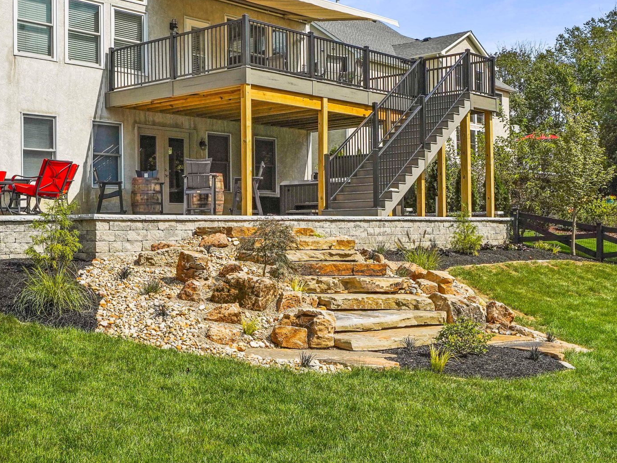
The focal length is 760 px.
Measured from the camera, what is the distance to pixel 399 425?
520 cm

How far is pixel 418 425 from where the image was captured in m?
5.25

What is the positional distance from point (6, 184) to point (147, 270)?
10.6 feet

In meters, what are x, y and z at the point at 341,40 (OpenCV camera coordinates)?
(1.22, -7.11, 28.09)

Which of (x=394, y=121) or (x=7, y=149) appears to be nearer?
(x=7, y=149)

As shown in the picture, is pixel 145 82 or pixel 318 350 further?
pixel 145 82

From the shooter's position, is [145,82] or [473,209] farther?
[473,209]

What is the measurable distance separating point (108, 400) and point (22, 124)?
368 inches

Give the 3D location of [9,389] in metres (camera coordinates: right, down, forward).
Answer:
(-2.13, 1.13, 5.24)

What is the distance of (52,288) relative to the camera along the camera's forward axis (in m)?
7.50

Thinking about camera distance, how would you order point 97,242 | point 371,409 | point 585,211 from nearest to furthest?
point 371,409, point 97,242, point 585,211

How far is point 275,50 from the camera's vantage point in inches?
700

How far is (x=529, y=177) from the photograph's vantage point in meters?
18.4

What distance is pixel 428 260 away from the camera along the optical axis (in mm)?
12473

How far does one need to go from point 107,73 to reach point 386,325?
8995 millimetres

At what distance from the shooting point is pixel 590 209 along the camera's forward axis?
731 inches

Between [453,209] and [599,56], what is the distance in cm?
3244

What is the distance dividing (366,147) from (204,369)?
1039 centimetres

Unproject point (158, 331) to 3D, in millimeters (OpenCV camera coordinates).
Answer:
(-1485, 989, 7410)

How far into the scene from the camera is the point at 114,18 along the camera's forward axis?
14.8 metres

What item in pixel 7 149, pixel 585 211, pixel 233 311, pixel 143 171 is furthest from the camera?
pixel 585 211

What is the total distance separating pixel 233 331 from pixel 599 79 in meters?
44.5

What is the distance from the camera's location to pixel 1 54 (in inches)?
503
